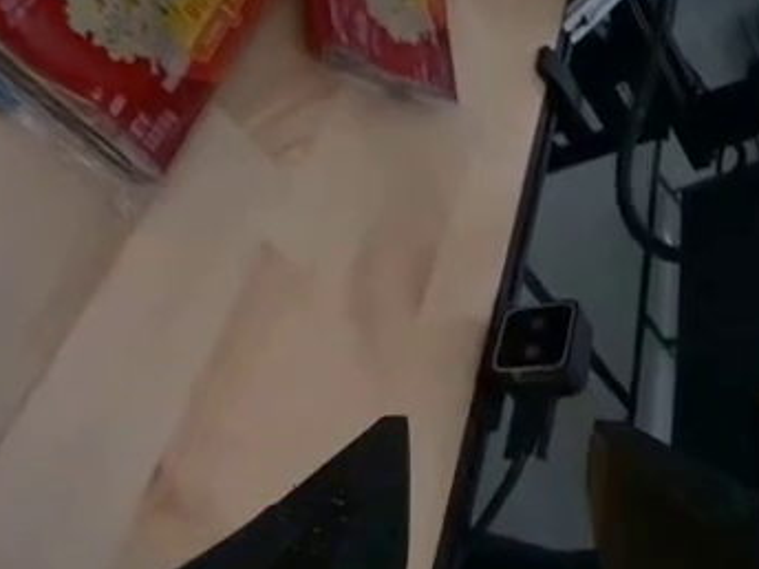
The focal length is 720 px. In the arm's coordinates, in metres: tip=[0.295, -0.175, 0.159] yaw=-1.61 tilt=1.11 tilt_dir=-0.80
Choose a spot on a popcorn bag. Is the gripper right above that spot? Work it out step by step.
Popcorn bag: pixel (91, 18)
Spot straight below the gripper: (2, 513)
Offset right in the picture ≈ -0.013 m (measured parallel to the ground, though from here the point appears right of the landing spot)
Offset up in the picture ≈ 0.159 m
Picture right, in the arm's axes = (cos(yaw), sin(yaw)) = (cos(-1.61), sin(-1.61)) = (-0.039, -0.999)
Picture up, in the arm's axes = (-sin(yaw), cos(yaw)) = (0.999, -0.039)
Move = offset right × picture right + offset up × picture up = -0.013 × (-0.039, -0.999) + 0.159 × (0.999, -0.039) = (0.159, 0.007) m
New position = tip + move = (0.295, -0.175) + (0.159, 0.007) = (0.454, -0.168) m
Distance to move = √(0.159² + 0.007²) = 0.159 m
Lined up (within 0.02 m)? 0.159 ≥ 0.02, so no
